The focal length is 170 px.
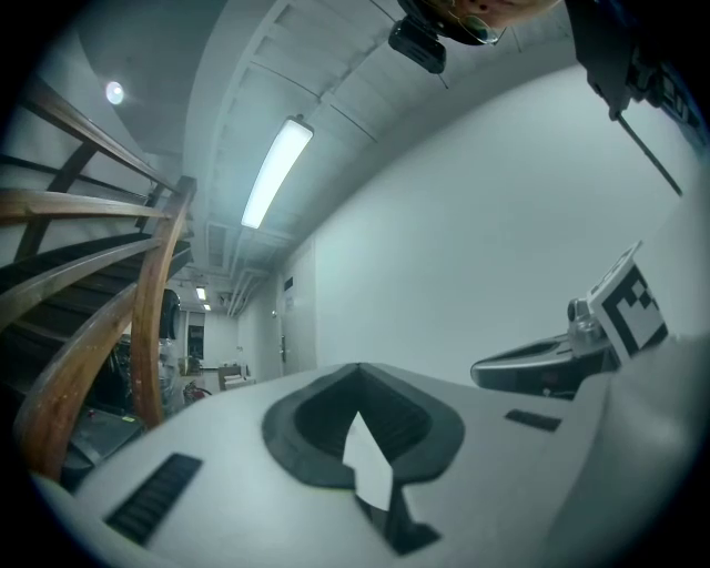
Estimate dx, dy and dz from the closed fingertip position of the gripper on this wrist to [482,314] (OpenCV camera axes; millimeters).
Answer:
(443, 63, 398)

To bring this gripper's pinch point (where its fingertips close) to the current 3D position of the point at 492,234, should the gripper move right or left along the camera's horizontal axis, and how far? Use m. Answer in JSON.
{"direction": "right", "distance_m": 0.499}

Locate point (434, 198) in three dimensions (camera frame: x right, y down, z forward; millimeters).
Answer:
(370, -395, 696)

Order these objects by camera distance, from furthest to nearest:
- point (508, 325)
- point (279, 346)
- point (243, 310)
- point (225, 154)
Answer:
1. point (243, 310)
2. point (279, 346)
3. point (225, 154)
4. point (508, 325)

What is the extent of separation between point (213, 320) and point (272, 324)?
274.6 centimetres

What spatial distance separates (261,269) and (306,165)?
177.5 cm

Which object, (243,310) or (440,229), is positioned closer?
(440,229)

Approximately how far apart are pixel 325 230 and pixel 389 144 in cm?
81.9

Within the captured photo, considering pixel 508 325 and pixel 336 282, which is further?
pixel 336 282

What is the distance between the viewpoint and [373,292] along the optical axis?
899 mm

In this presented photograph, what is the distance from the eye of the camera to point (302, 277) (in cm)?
157.3

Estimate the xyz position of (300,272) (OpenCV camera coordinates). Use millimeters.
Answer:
(-559, -96, 1635)

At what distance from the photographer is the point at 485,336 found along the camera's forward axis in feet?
1.60

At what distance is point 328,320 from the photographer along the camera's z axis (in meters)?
1.17

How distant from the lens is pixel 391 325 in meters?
0.79

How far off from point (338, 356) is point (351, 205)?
105.5cm

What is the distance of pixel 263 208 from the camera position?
120.9 centimetres

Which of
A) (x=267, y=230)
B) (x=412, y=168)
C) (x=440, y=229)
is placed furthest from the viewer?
(x=267, y=230)

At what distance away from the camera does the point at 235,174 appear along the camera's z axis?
1107mm

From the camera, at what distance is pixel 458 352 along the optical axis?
1.788 feet

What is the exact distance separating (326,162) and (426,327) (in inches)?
55.05

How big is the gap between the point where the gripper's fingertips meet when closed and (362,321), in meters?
0.84

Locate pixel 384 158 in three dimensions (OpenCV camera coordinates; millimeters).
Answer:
(194, -833, 965)

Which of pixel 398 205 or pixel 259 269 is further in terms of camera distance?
pixel 259 269

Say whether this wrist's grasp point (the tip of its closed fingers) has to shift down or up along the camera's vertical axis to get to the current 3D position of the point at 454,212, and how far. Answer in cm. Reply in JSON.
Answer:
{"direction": "up", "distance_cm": 35.0}

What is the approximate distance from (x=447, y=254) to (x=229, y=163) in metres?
1.68

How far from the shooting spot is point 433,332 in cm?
63.4
